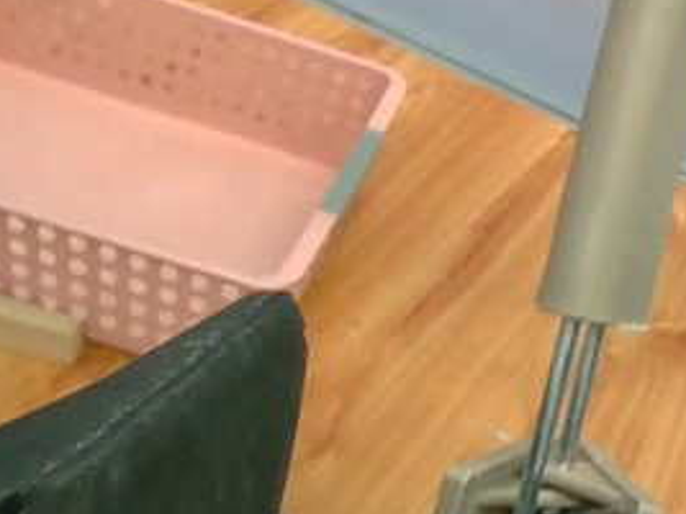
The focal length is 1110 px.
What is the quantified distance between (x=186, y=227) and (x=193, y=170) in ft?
0.176

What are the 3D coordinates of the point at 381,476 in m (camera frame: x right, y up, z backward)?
(0.021, -0.107, -0.559)

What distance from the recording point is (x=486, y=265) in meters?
0.683

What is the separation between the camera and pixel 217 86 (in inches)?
28.35

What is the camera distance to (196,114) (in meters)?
0.738

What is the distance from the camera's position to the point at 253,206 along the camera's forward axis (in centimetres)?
69.1

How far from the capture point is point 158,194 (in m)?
0.688

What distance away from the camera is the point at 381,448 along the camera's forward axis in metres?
0.572

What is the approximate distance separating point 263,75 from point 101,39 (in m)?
0.103

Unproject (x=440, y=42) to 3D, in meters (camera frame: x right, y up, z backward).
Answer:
(0.084, 0.184, -0.947)

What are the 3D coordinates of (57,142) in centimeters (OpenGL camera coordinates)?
(-16.5, 7.0, -71.1)

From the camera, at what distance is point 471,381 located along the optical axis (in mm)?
612

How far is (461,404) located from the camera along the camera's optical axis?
598 mm

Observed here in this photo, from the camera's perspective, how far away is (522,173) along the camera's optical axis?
2.487ft

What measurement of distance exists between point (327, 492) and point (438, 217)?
222mm

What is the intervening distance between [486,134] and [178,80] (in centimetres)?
21.2
